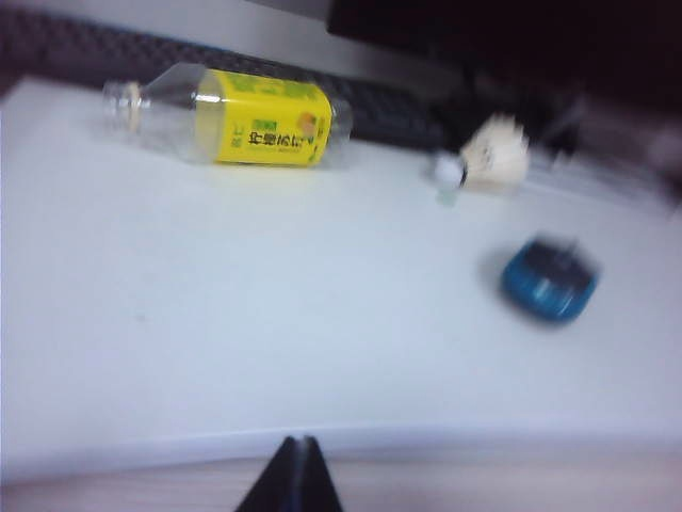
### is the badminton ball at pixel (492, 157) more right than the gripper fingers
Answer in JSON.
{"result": true}

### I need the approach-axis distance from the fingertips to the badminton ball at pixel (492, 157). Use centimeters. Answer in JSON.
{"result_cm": 37}

